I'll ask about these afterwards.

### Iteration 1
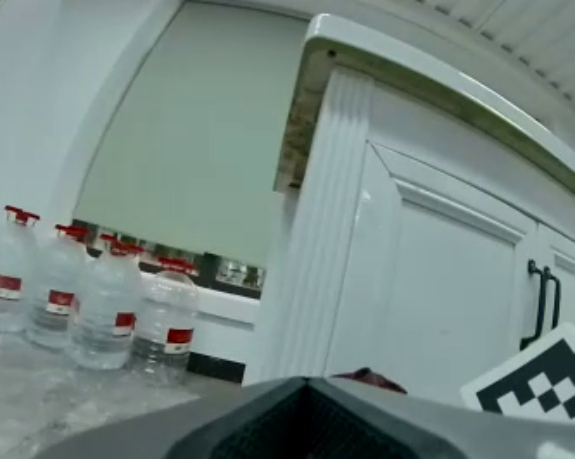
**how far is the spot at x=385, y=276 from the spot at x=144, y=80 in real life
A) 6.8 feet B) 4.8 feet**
A) 6.8 feet

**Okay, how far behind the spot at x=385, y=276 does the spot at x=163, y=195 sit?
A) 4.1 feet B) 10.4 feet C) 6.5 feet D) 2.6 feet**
A) 4.1 feet

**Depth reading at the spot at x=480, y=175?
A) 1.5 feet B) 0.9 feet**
B) 0.9 feet


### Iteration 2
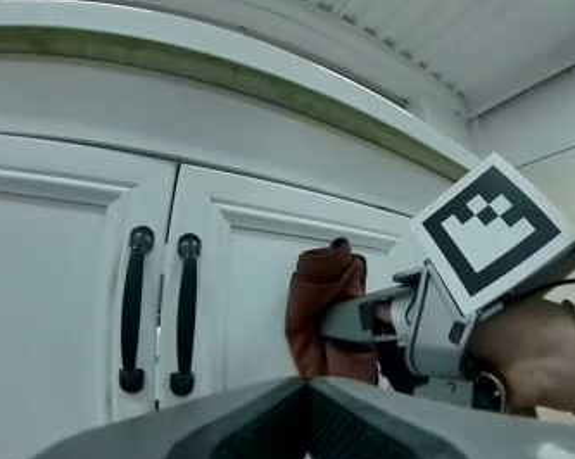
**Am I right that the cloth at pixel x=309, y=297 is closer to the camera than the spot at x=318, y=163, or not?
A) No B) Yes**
B) Yes

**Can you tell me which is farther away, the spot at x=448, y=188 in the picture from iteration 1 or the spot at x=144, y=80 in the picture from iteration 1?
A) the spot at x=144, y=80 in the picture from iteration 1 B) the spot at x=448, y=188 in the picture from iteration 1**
A) the spot at x=144, y=80 in the picture from iteration 1

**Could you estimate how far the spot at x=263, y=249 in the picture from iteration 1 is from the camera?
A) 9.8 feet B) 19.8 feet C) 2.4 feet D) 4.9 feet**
D) 4.9 feet

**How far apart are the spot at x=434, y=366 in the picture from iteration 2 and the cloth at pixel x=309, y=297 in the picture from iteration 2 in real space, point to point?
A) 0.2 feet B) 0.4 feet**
B) 0.4 feet

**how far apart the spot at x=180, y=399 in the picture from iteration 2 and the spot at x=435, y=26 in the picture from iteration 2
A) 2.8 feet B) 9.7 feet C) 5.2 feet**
B) 9.7 feet

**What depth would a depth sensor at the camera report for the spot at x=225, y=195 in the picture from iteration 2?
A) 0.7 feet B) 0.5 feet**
A) 0.7 feet

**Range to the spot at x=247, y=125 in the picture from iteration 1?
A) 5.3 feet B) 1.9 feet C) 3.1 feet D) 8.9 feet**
A) 5.3 feet

